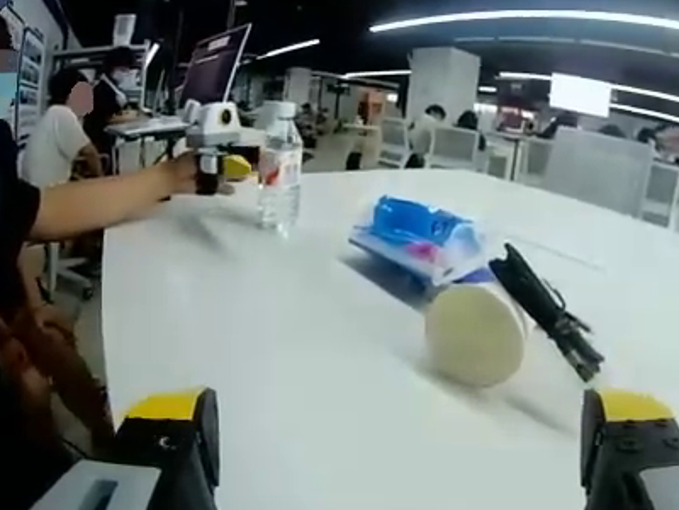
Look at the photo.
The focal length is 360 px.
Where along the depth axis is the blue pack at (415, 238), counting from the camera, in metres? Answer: 0.350 m.
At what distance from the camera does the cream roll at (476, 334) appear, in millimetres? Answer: 219 mm.
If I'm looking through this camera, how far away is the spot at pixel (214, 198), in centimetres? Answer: 67.6 cm.
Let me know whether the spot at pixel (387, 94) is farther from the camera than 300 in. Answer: No.
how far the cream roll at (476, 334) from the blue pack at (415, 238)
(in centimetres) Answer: 14.9 cm.
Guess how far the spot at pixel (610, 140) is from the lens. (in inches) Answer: 43.1 in.
